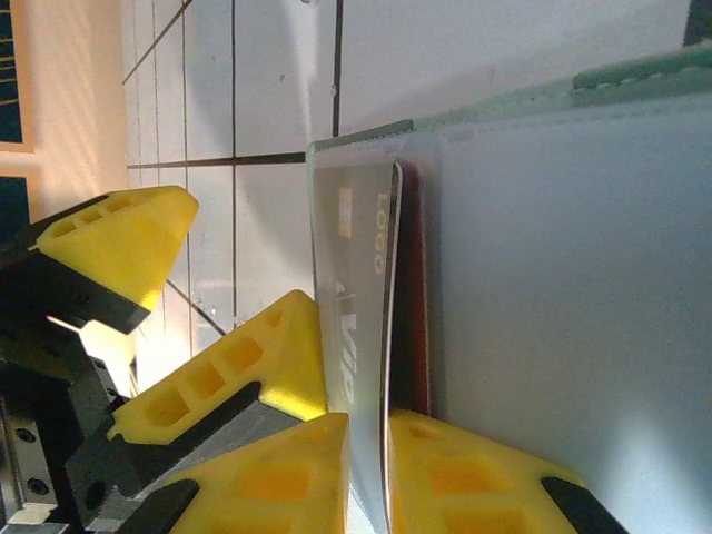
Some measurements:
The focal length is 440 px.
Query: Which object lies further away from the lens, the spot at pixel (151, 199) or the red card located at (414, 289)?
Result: the spot at pixel (151, 199)
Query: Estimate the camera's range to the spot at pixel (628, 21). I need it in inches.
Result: 2.7 in
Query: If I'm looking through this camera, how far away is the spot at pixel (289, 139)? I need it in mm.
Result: 172 mm
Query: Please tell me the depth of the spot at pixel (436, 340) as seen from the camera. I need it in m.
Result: 0.100 m
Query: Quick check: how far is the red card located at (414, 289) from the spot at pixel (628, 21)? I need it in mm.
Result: 63 mm
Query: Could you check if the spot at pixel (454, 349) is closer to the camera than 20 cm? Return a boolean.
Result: true
